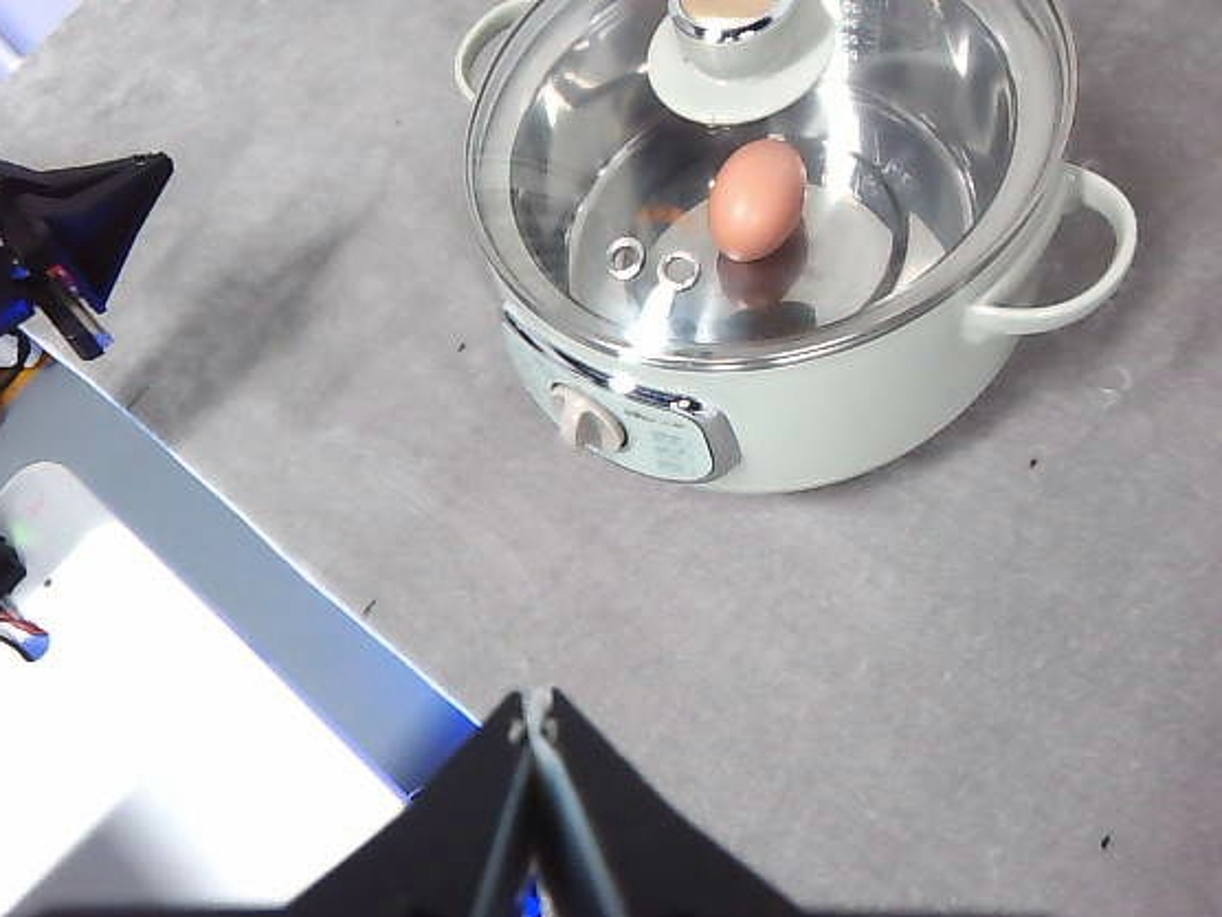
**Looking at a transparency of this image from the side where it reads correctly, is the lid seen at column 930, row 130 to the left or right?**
right

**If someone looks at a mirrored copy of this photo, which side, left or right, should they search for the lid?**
left

